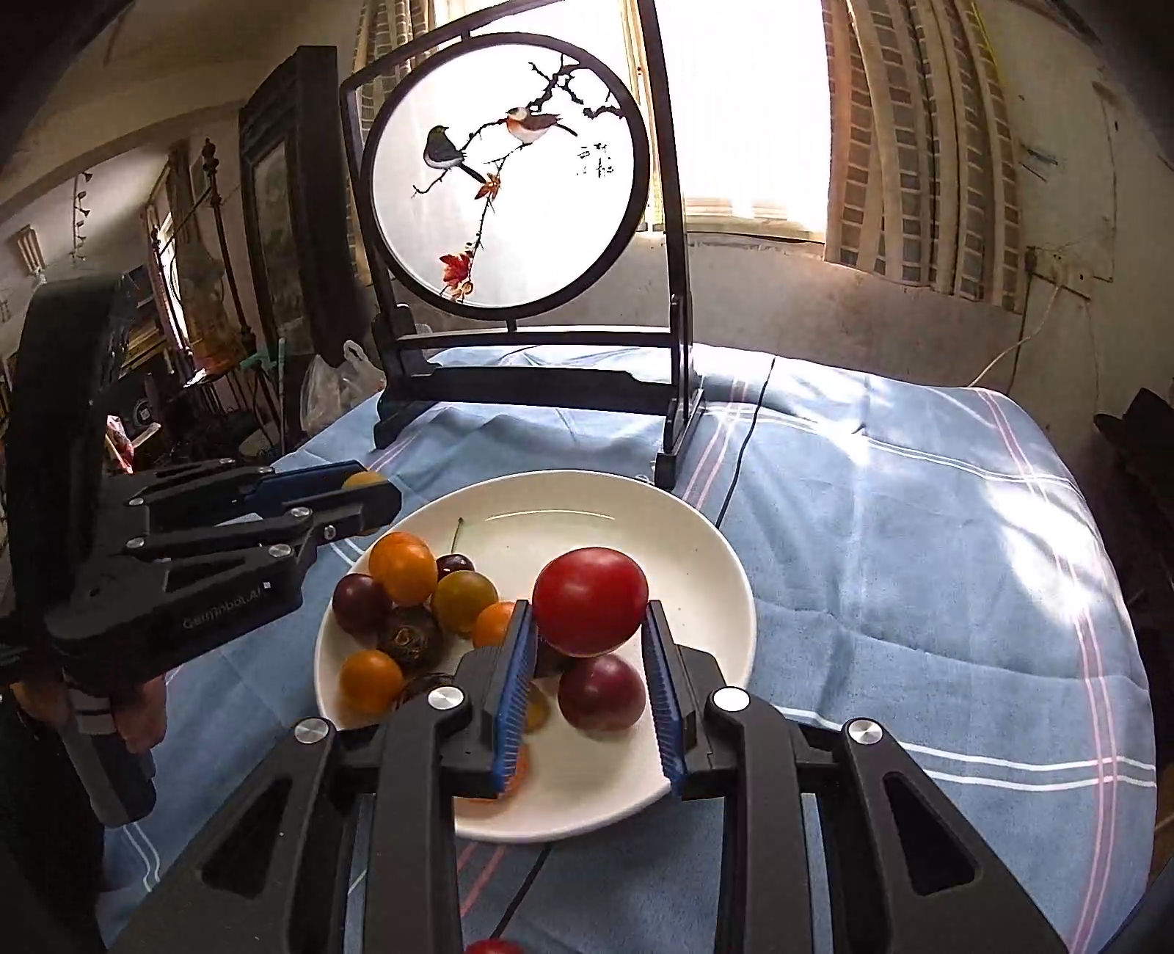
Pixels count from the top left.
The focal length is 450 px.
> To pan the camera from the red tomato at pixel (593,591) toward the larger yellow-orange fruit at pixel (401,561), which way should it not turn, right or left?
Right
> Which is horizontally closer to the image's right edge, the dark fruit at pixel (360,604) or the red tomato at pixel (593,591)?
The red tomato
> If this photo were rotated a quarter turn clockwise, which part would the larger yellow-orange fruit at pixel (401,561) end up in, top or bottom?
Top
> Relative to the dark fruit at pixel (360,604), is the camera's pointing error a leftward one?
No
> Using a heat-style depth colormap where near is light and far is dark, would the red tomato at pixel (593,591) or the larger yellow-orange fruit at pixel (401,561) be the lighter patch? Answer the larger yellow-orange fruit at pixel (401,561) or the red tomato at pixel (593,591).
The red tomato
